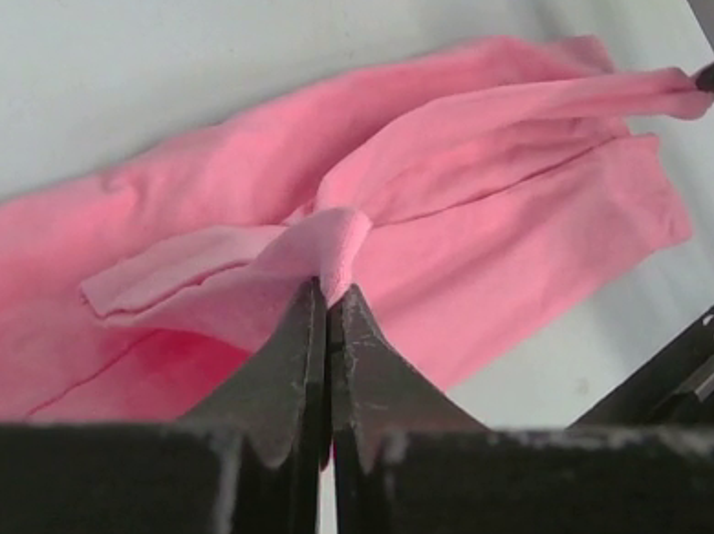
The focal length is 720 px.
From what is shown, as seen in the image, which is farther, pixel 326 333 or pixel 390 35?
pixel 390 35

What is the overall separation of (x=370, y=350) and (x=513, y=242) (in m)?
0.402

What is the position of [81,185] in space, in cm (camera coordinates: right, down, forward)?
(-12.8, -3.8, 32.5)

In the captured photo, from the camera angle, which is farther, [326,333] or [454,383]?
[454,383]

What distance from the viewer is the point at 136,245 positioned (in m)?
0.333

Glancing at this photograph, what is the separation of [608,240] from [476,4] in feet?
0.693

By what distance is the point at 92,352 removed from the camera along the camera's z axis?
1.021 feet

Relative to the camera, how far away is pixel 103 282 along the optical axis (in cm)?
31.2

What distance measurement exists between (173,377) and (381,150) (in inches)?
7.31

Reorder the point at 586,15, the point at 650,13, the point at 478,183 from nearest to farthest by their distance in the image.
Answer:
1. the point at 478,183
2. the point at 586,15
3. the point at 650,13

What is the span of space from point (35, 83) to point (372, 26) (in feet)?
0.767

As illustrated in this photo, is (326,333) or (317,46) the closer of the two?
(326,333)

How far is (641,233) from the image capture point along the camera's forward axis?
0.574 meters

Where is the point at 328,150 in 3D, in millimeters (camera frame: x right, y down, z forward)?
(-17, -69, 421)

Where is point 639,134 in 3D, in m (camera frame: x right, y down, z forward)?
(0.240, -0.113, 0.607)

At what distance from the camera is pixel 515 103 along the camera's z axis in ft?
1.587

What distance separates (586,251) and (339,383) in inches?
18.60

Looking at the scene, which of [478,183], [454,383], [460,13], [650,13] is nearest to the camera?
[454,383]

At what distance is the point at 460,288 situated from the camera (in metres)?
0.455

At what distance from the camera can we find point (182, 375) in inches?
12.85

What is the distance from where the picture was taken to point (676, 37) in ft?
2.355

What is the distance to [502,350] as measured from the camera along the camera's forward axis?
18.51 inches

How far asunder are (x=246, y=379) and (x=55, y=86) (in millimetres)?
312
